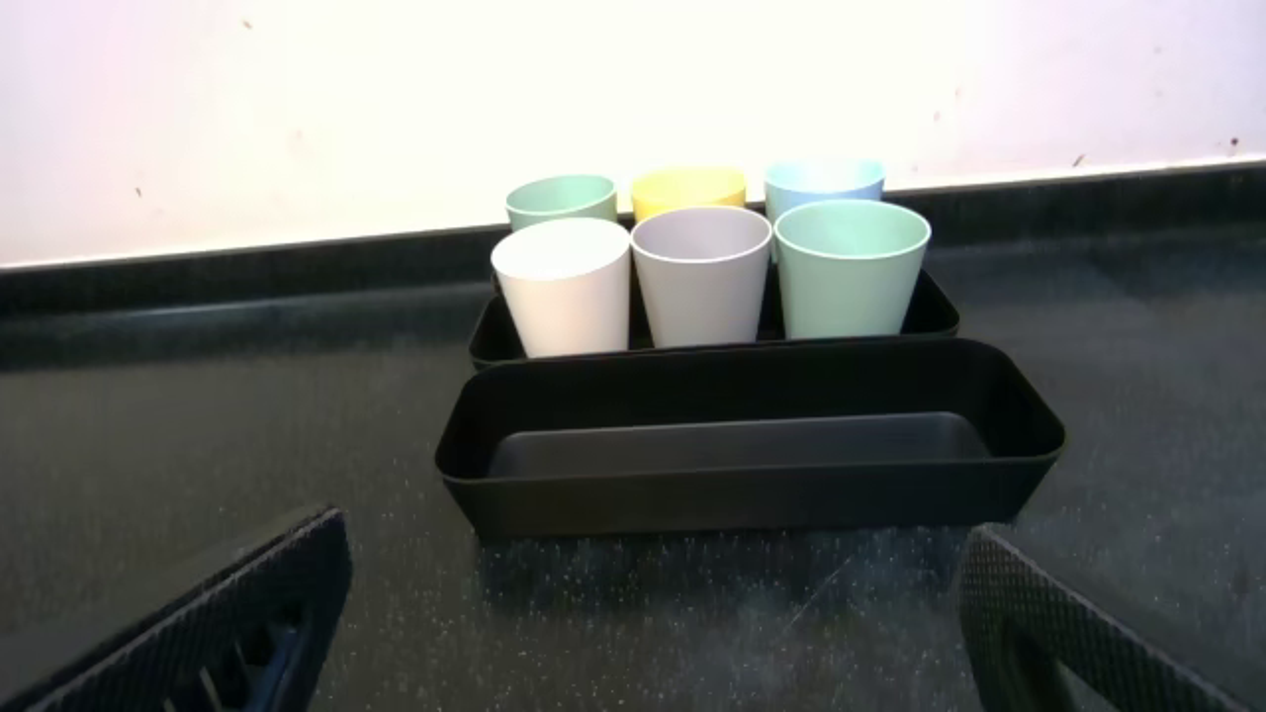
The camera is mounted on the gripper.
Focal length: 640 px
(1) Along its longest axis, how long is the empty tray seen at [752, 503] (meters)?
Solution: close to 0.262 meters
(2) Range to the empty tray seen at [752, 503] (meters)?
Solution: That's 0.265 meters.
